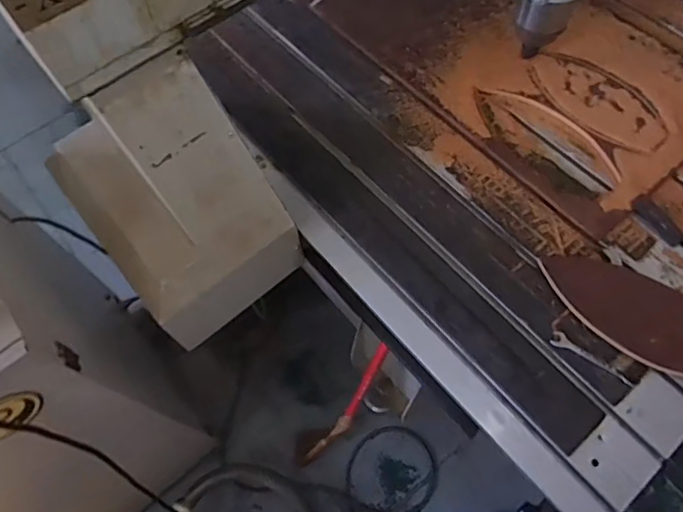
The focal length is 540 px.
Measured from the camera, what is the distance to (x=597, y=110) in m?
0.967

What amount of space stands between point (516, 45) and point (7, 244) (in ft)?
3.348

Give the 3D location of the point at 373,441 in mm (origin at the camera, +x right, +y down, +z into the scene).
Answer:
(87, 493, 1455)

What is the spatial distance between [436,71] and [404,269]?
42.2cm

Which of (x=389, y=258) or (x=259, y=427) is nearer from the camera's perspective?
(x=389, y=258)

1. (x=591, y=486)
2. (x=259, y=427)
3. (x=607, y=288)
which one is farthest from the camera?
(x=259, y=427)

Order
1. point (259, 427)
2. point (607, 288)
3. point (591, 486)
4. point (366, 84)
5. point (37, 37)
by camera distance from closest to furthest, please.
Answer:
point (37, 37) → point (591, 486) → point (607, 288) → point (366, 84) → point (259, 427)

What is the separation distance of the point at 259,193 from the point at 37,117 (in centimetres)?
160.4

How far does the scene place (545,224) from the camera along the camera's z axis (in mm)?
895

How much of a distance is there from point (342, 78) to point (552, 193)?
0.459 meters

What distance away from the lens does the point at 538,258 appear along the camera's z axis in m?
0.860

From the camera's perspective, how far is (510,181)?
931 mm

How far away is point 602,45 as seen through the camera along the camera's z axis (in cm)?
100.9

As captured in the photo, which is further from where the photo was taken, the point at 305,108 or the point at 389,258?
the point at 305,108

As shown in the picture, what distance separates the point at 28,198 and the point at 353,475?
1.394m

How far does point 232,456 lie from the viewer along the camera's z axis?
1.407 metres

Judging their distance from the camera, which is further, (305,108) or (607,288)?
(305,108)

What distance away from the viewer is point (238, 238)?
0.856 meters

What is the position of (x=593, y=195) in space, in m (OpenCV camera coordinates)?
(0.433, -0.104, 0.915)

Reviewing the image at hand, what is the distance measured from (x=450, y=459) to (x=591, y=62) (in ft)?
3.256

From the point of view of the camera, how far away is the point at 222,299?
0.890 metres

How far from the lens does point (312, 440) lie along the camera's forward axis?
4.833 ft

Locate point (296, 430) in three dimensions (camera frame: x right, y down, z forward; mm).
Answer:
(-120, 468, 1475)
